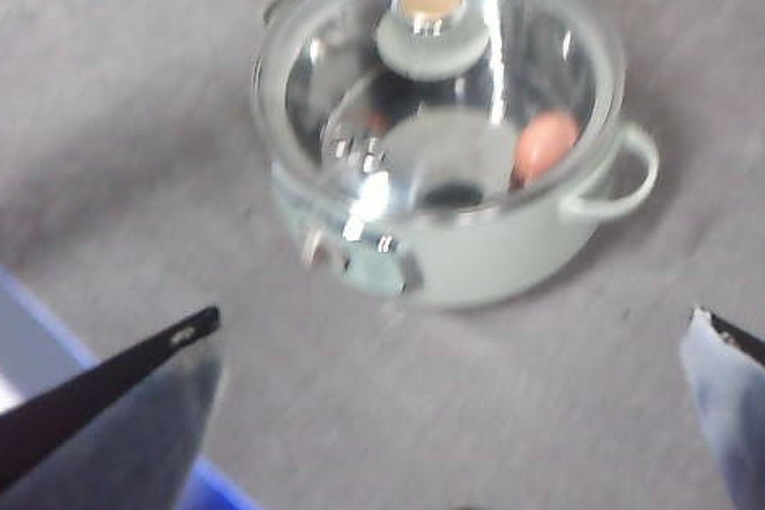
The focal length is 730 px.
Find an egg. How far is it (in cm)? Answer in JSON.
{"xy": [548, 138], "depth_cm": 50.1}
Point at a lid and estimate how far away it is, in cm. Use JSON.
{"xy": [450, 106], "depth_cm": 60.4}
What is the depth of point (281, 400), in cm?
49.6
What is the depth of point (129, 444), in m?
0.097
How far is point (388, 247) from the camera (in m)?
0.430
